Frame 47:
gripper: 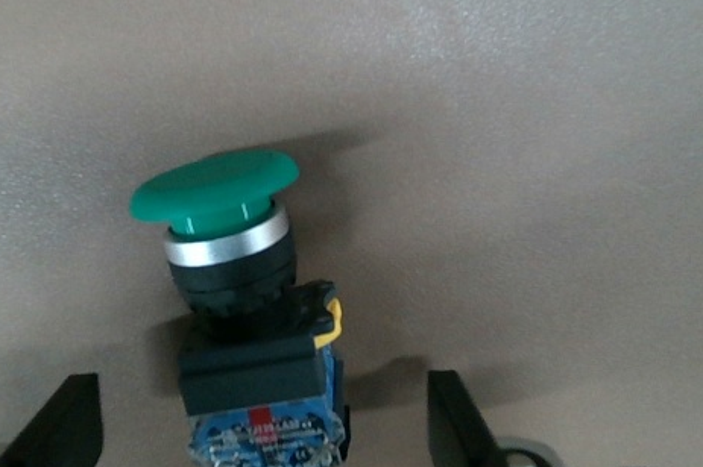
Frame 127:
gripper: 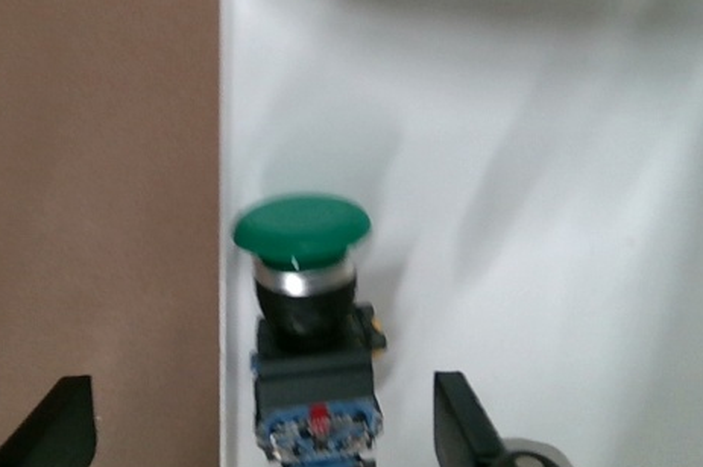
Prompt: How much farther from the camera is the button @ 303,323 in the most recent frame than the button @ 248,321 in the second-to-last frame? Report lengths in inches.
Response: 3.2 inches

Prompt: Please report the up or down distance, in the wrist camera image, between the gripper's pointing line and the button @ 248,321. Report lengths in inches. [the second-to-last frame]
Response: up 1.2 inches

